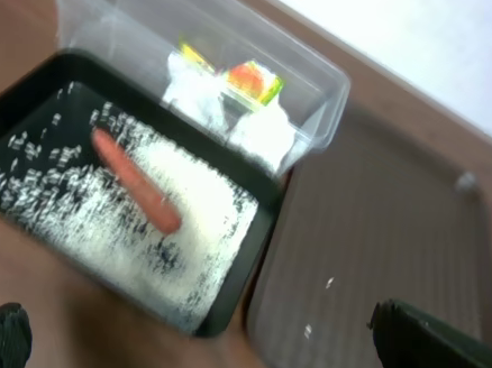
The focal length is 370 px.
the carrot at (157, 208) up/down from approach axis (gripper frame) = Down by 88 mm.
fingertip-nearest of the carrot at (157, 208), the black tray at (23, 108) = The carrot.
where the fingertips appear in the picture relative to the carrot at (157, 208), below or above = Below.
